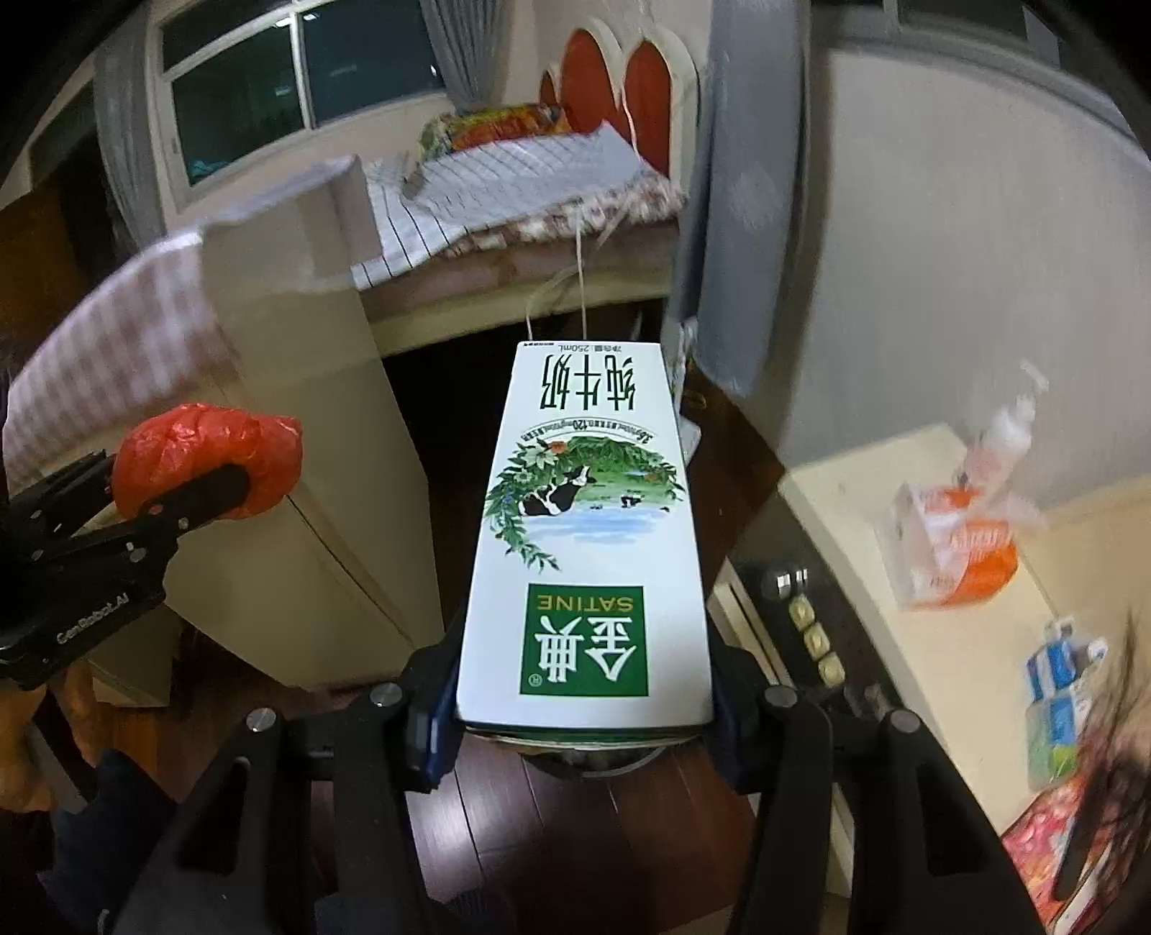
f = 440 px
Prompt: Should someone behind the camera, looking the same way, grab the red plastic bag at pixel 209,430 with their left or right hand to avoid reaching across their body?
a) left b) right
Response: a)

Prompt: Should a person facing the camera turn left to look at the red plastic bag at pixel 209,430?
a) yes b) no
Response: b)

